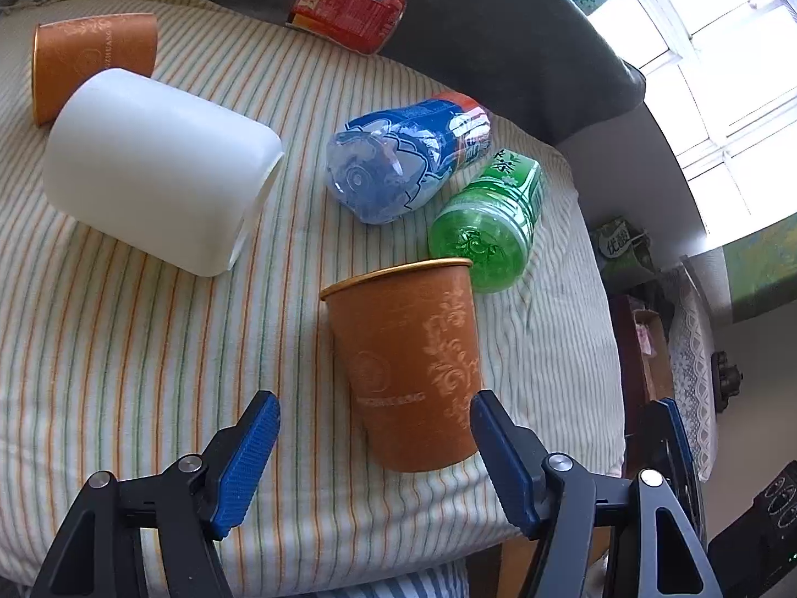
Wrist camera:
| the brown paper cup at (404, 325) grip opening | 57 mm |
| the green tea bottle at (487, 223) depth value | 180 mm |
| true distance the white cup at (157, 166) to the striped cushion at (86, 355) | 90 mm |
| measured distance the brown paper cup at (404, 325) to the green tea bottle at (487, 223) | 91 mm |
